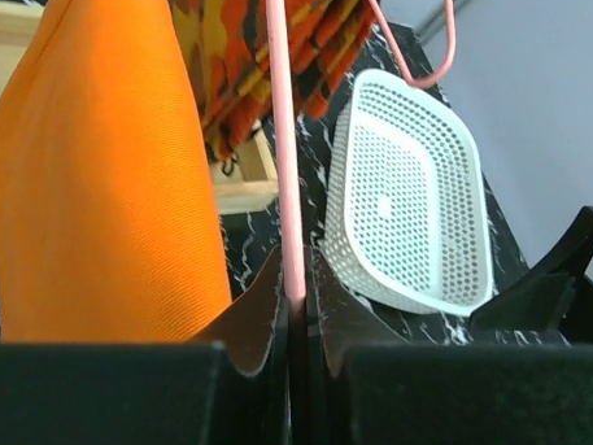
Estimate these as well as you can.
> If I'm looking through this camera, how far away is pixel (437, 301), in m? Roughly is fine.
Approximately 0.60 meters.
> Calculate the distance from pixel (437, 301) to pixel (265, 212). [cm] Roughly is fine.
Approximately 23 centimeters.
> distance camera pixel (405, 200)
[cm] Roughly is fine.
Approximately 78 centimeters.
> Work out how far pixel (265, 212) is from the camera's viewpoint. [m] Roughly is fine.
Approximately 0.63 meters.
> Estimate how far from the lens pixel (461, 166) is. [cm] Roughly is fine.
Approximately 80 centimeters.
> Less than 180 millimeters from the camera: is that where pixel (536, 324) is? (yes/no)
No.
